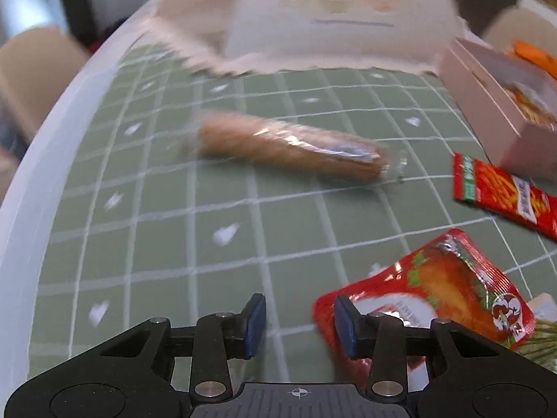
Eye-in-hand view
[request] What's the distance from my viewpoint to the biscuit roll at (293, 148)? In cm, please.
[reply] 22.1 centimeters from the camera.
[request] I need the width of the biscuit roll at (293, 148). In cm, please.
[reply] 3.7 centimeters or so.
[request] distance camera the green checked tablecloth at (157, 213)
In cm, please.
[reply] Approximately 21.6 centimeters.
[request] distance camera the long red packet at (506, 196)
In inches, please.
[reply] The camera is 8.7 inches from the long red packet at (506, 196).
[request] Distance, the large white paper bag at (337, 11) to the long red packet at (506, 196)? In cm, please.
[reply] Best guess: 31.1 centimeters.
